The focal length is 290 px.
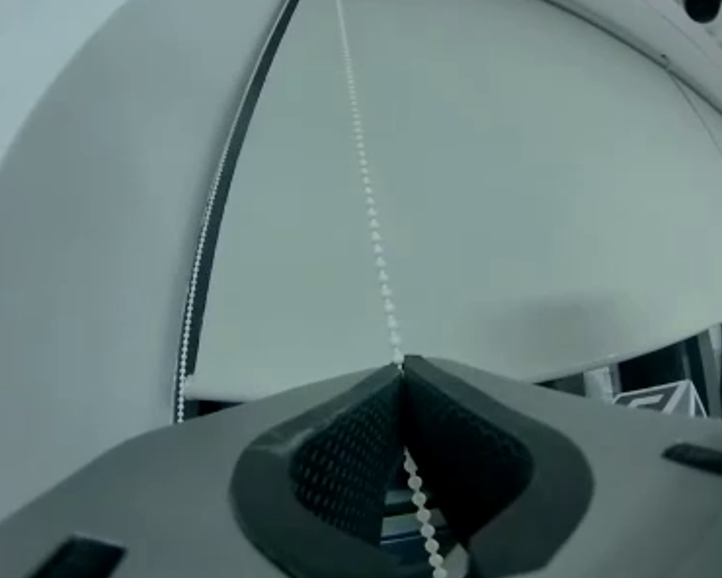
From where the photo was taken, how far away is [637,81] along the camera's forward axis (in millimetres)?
574

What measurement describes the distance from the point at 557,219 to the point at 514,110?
0.22 metres

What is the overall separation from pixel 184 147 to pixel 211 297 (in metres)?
0.14

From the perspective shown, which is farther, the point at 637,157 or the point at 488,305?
the point at 637,157

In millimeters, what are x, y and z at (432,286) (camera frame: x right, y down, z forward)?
(73, -2, 301)

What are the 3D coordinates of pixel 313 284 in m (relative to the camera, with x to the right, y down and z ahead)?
(-0.046, -0.004, 0.285)

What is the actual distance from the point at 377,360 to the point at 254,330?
0.374ft

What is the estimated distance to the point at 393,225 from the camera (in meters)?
0.31

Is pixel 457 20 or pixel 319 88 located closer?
pixel 319 88

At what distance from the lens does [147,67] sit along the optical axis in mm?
150

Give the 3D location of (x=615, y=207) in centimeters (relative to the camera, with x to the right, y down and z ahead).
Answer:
(43.4, -12.0, 38.0)

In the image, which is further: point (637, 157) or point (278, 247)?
point (637, 157)

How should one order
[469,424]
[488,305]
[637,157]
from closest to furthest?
[469,424] → [488,305] → [637,157]

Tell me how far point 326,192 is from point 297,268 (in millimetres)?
92

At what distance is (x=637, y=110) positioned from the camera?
506 mm

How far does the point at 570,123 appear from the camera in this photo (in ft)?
1.38

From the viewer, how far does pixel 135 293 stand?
0.663 feet

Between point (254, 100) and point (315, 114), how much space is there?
0.10m

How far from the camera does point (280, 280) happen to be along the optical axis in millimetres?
281

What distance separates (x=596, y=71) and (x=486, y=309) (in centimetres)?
83.2

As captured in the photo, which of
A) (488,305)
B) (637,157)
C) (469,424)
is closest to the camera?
(469,424)

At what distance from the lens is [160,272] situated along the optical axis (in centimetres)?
23.6

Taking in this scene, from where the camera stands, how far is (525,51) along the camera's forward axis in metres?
0.47
